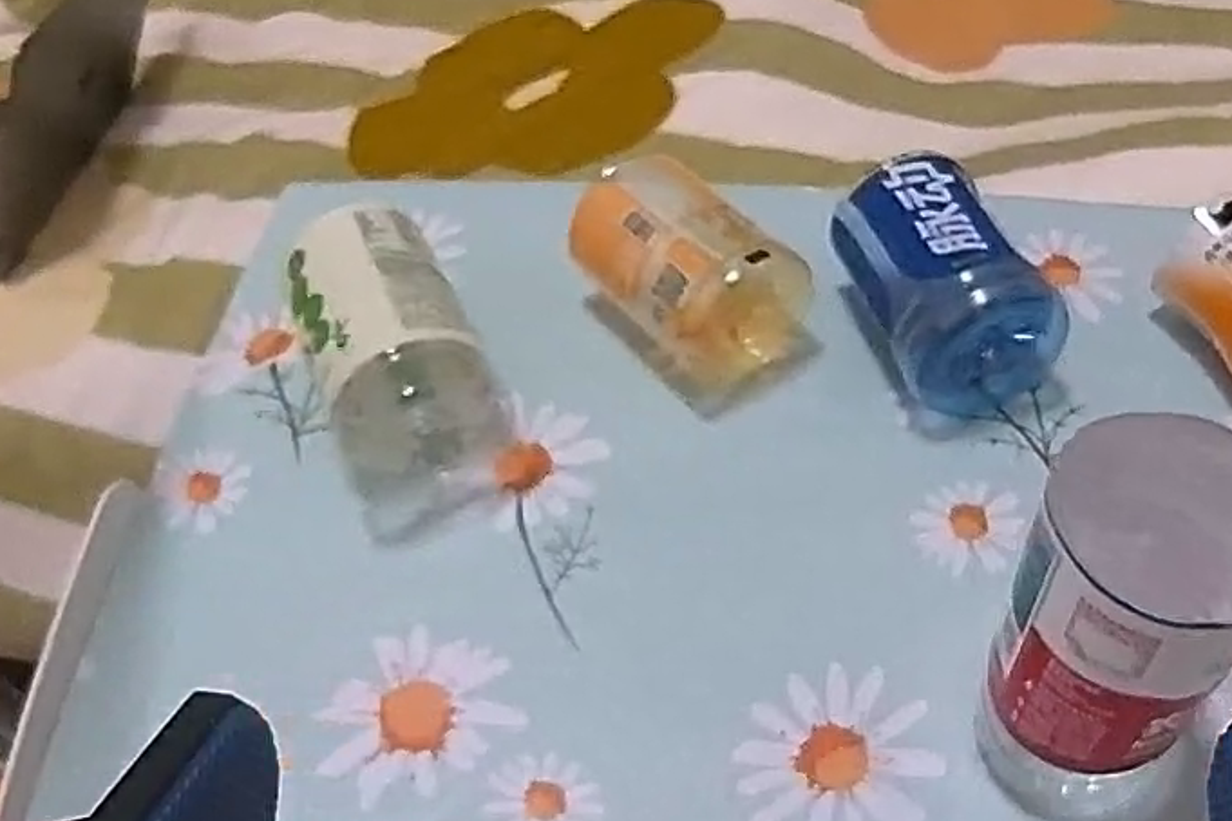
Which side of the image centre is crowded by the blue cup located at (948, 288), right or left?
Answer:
right
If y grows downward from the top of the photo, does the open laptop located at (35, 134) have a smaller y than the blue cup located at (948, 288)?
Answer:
yes
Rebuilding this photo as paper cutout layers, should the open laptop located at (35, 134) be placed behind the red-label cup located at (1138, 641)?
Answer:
yes
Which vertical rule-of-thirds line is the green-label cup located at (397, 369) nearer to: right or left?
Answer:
left
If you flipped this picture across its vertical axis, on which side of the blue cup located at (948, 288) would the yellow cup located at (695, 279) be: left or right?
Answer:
right
